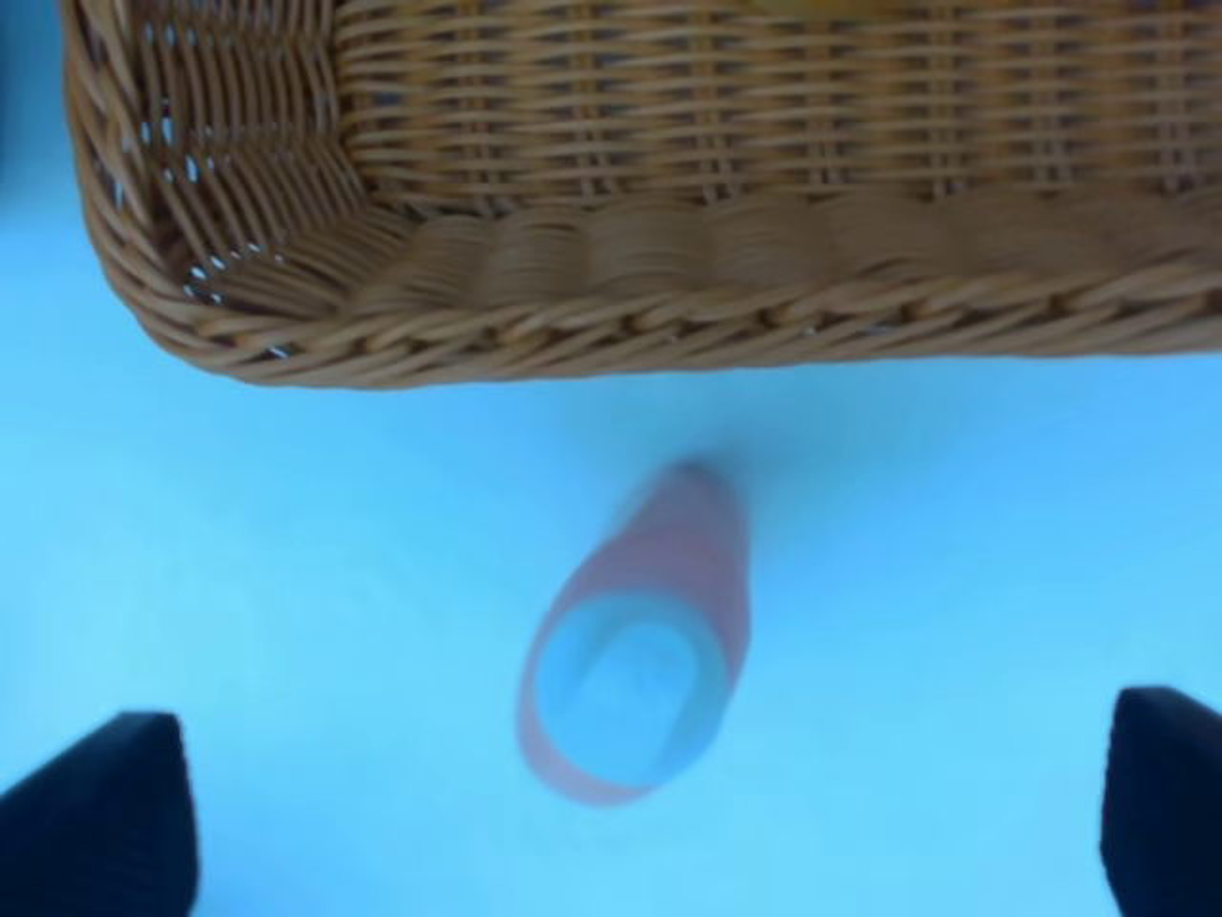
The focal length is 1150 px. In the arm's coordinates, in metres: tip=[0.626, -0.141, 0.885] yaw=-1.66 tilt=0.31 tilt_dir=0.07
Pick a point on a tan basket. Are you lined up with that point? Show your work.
Tan basket: pixel (340, 191)
Spot straight below the gripper: (663, 536)
Gap right in the picture ≈ -0.074 m
Gap up in the picture ≈ 0.082 m
Picture right, in the arm's axes = (cos(yaw), sin(yaw)) = (cos(-1.66), sin(-1.66)) = (-0.089, -0.996)
Picture up, in the arm's axes = (-sin(yaw), cos(yaw)) = (0.996, -0.089)
Move = gap right * picture right + gap up * picture up = -0.074 * (-0.089, -0.996) + 0.082 * (0.996, -0.089) = (0.088, 0.066) m
New position = tip + move = (0.626, -0.141) + (0.088, 0.066) = (0.714, -0.075) m
Distance to move = sqrt(0.088^2 + 0.066^2) = 0.110 m
Lined up (within 0.02 m)? 0.110 >= 0.02, so no
